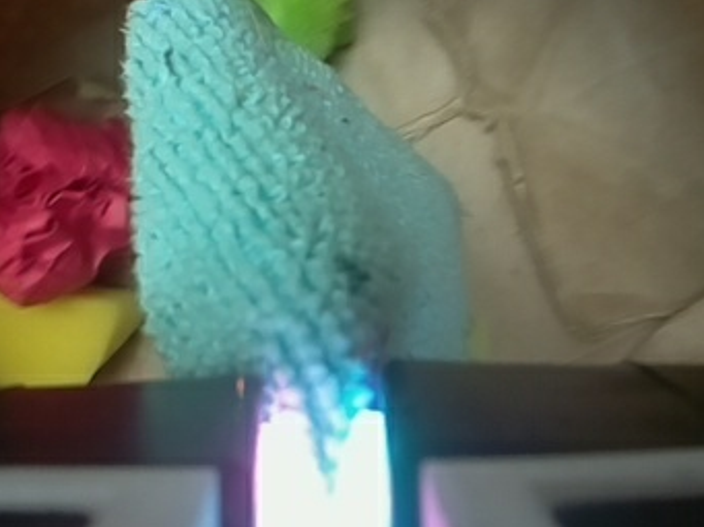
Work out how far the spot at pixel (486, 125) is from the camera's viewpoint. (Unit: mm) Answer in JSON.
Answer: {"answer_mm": 216}
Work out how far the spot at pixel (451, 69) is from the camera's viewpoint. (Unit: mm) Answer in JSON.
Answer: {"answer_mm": 214}
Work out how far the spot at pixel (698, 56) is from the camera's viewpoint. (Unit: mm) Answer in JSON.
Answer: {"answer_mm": 193}
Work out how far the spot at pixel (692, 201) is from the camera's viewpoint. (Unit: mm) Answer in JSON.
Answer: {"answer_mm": 207}
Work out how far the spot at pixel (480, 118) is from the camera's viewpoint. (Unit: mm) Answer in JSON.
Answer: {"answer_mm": 216}
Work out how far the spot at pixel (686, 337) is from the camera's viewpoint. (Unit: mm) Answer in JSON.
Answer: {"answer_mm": 212}
